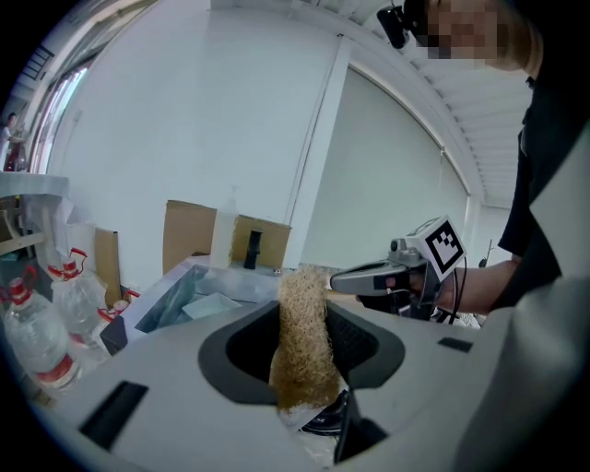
- What's the z-distance of the scrubber located at (301, 332) from the camera in metres?
- About 0.095m.
- Does the spot at pixel (221, 206) fall at a range of less than 0.29m from the camera? Return a boolean.
- False
- How far is the spot at pixel (325, 110) from where the picture was taken in metres?
- About 0.619m.
- Depth reading at the spot at pixel (237, 175) in metres?
- About 0.592m.
- Say the depth of the spot at pixel (248, 165). Answer in metres.
- About 0.599m.
- Is the gap between the camera and the spot at pixel (230, 171) smaller than 0.95m? Return a boolean.
- True
- Estimate, in the real 3D scene, the distance from the spot at pixel (277, 143) to the scrubber located at (301, 332). Answer in metres.
- About 0.754m.
